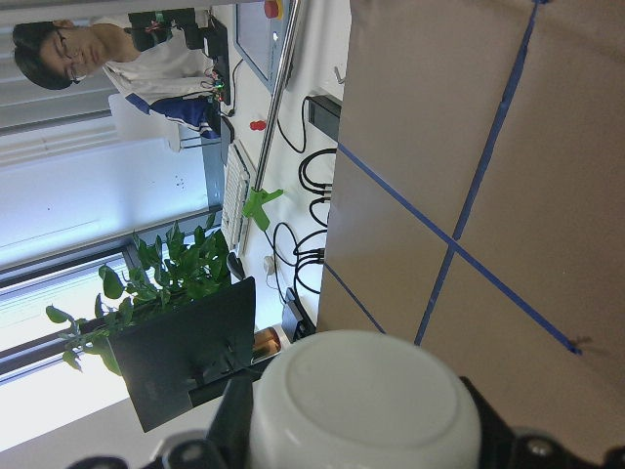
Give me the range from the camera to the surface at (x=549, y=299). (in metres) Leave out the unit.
0.422
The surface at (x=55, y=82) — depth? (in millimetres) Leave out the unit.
1297
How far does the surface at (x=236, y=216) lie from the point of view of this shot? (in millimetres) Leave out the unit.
1316
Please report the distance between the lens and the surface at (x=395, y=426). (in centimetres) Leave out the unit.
10.9
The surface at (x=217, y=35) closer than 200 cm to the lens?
yes
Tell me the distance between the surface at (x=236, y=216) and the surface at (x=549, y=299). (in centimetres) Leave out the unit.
100.4
